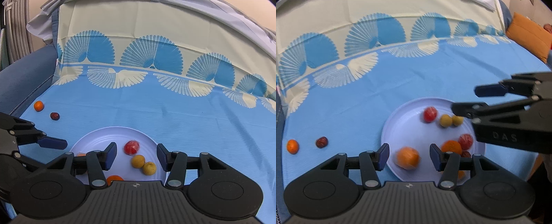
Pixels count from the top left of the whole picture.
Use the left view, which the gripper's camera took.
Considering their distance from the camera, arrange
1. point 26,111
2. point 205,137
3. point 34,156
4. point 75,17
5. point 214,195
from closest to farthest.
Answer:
point 214,195
point 34,156
point 205,137
point 26,111
point 75,17

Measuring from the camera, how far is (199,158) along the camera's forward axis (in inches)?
3.26

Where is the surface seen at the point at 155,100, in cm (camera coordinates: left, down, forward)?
(-6.1, -5.0, 42.2)

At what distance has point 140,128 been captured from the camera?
0.332 metres

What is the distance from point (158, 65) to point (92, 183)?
0.558 m

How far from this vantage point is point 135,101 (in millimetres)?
412

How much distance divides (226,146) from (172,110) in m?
0.198

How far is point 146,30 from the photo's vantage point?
1.506ft

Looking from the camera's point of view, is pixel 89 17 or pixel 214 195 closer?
pixel 214 195

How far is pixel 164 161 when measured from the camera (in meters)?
0.099

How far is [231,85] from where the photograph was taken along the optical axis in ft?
1.747

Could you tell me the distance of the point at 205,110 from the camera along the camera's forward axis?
1.286ft

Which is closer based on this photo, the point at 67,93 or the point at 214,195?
the point at 214,195

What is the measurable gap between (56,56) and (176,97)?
1.923 ft

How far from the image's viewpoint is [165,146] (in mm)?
292

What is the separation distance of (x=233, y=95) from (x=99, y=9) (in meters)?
0.730

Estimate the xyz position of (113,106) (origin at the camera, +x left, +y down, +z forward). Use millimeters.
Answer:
(73, -29, 395)
